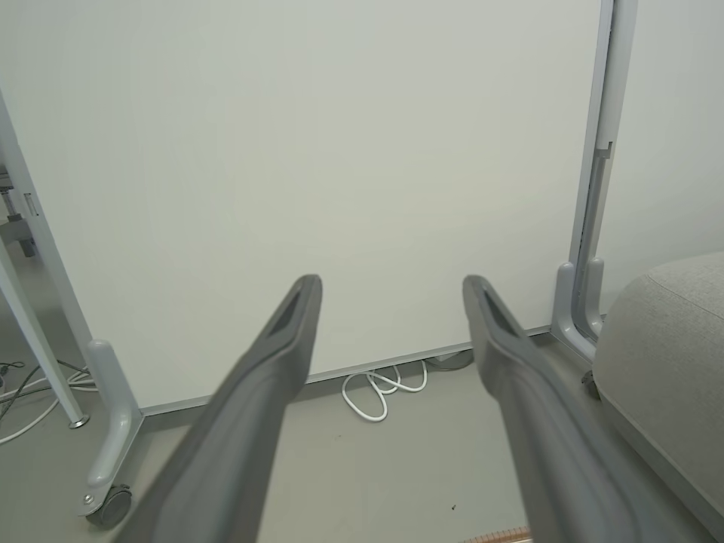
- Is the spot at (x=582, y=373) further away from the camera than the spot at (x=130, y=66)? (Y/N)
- Y.
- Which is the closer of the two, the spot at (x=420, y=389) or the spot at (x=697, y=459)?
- The spot at (x=697, y=459).
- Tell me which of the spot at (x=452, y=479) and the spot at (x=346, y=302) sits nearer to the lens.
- The spot at (x=452, y=479).
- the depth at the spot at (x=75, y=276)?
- 64.7 centimeters.
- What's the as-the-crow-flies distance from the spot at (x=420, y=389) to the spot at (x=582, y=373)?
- 36.7 centimeters.
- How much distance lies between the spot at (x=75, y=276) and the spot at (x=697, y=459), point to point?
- 95.3 centimeters.
